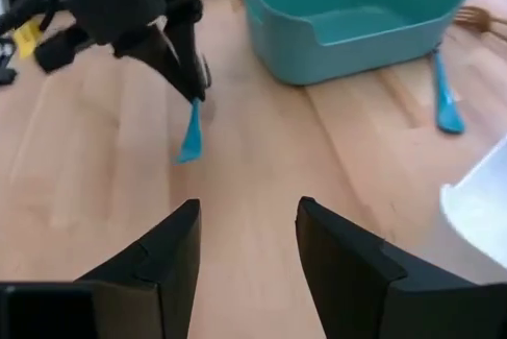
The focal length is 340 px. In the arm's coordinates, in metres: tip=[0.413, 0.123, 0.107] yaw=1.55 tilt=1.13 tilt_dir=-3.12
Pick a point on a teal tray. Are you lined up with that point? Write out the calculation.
Teal tray: at (346, 19)
Spot straight below the gripper: (258, 325)
Gap right in the picture ≈ 0.131 m
Gap up in the picture ≈ 0.340 m
Picture right, in the arm's axes = (cos(yaw), sin(yaw)) = (cos(1.55), sin(1.55)) = (0.021, 1.000)
Picture up, in the arm's axes = (-sin(yaw), cos(yaw)) = (-1.000, 0.021)
Move = gap right × picture right + gap up × picture up = 0.131 × (0.021, 1.000) + 0.340 × (-1.000, 0.021) = (-0.337, 0.138) m
Goal = tip + move = (0.413, 0.123) + (-0.337, 0.138) = (0.076, 0.261) m
Distance to move = √((-0.337)² + 0.138²) = 0.364 m
Lined up (within 0.02 m)? 0.364 ≥ 0.02, so no
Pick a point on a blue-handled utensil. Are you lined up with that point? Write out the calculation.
Blue-handled utensil: at (448, 118)
Spot straight below the gripper: (258, 325)
Gap right in the picture ≈ 0.174 m
Gap up in the picture ≈ 0.159 m
Picture right, in the arm's axes = (cos(yaw), sin(yaw)) = (cos(1.55), sin(1.55)) = (0.021, 1.000)
Picture up, in the arm's axes = (-sin(yaw), cos(yaw)) = (-1.000, 0.021)
Move = gap right × picture right + gap up × picture up = 0.174 × (0.021, 1.000) + 0.159 × (-1.000, 0.021) = (-0.155, 0.177) m
Goal = tip + move = (0.413, 0.123) + (-0.155, 0.177) = (0.258, 0.300) m
Distance to move = √((-0.155)² + 0.177²) = 0.235 m
Lined up (within 0.02 m)? 0.235 ≥ 0.02, so no
